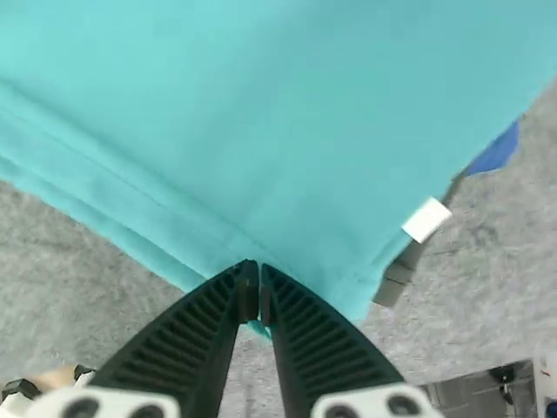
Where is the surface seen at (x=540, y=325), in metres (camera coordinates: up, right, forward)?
(-0.076, 0.166, 0.258)

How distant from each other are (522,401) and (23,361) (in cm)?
150.7

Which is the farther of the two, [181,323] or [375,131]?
[375,131]

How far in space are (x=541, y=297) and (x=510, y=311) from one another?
21 mm

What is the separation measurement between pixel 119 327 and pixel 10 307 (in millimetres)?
66

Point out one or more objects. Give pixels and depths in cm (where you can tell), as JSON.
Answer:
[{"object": "teal shirt", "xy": [260, 113]}, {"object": "white label", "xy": [426, 219], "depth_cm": 12.5}]

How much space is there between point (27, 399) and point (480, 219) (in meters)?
0.31

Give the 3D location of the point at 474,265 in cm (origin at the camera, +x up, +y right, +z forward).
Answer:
(-3.4, 11.4, 23.9)

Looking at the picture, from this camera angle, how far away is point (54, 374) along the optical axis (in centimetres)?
26.1

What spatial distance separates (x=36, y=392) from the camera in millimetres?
268

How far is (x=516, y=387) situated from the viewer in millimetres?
1274

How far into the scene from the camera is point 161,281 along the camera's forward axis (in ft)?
0.78

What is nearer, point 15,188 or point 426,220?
point 426,220

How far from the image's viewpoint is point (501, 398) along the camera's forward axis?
1330 millimetres

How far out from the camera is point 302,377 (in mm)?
84

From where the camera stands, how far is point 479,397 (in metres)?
1.33

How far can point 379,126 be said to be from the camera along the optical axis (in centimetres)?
14.1

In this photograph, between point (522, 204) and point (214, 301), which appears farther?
point (522, 204)
